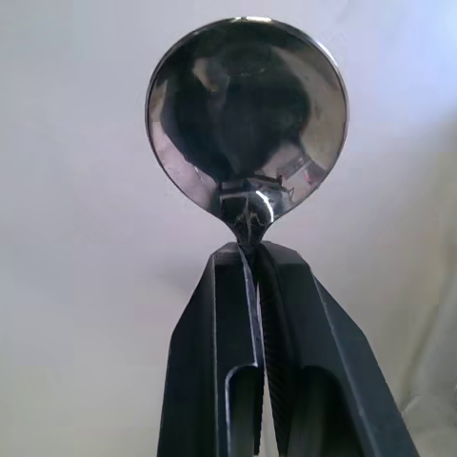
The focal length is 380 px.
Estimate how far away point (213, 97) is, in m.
0.09
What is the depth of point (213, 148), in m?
0.09
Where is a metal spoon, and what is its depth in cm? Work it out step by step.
Location: (247, 97)
Edges: (176, 43), (318, 185)
Size in pixels = sqrt((318 - 176)^2 + (185 - 43)^2) = 201 px
Physical size: about 5.0 cm
Depth = focal length * physical size / size in pixels = 380 * 5.0 / 201 = 9.5 cm
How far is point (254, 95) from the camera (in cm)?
9.1
